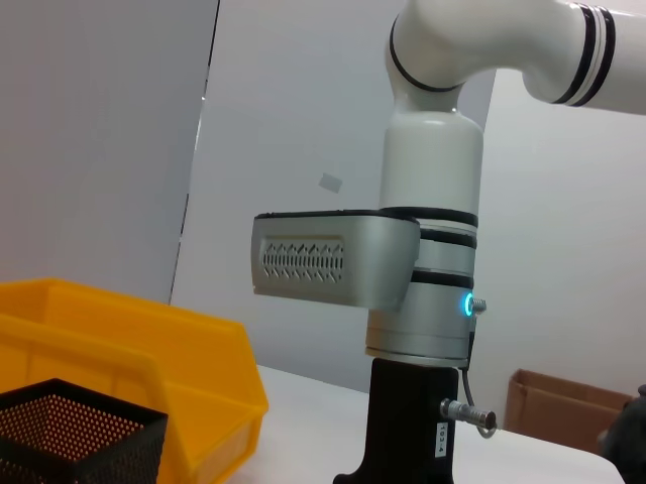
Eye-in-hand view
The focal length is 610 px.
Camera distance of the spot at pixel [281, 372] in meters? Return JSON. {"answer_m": 0.82}
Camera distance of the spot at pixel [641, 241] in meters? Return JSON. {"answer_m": 2.87}
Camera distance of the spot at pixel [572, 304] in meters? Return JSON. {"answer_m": 2.92}
